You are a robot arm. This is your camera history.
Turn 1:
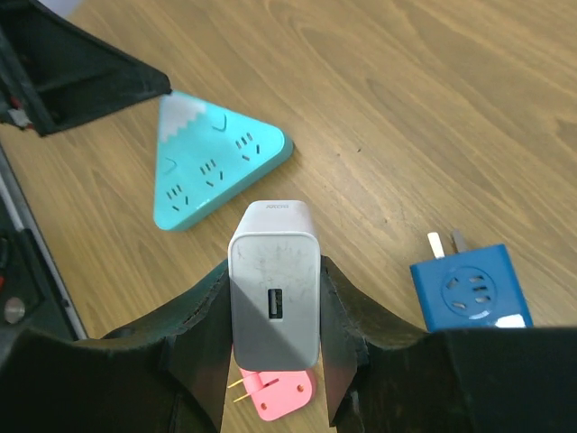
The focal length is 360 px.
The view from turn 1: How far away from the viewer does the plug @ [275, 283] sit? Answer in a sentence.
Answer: Along the camera's viewing axis, the plug @ [275, 283] is 12.2 cm out.
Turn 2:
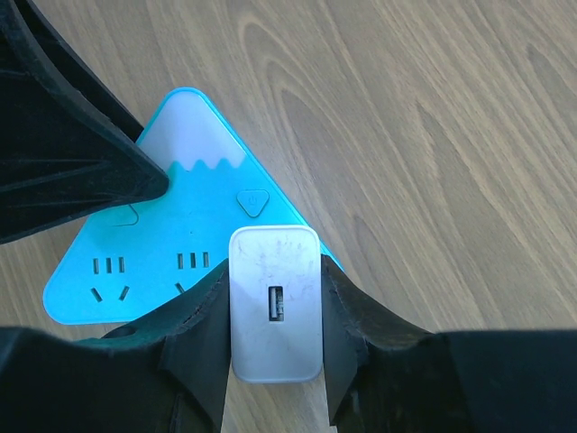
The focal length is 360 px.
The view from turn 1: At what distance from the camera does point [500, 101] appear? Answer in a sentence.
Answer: Along the camera's viewing axis, point [500, 101] is 29.0 cm out.
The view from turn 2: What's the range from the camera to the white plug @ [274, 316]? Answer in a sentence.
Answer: Looking through the camera, the white plug @ [274, 316] is about 12.4 cm away.
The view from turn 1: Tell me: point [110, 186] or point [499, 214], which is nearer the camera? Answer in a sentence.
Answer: Of point [110, 186] and point [499, 214], nearest the camera position is point [499, 214].
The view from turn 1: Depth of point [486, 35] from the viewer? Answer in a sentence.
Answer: Looking through the camera, point [486, 35] is about 30.4 cm away.
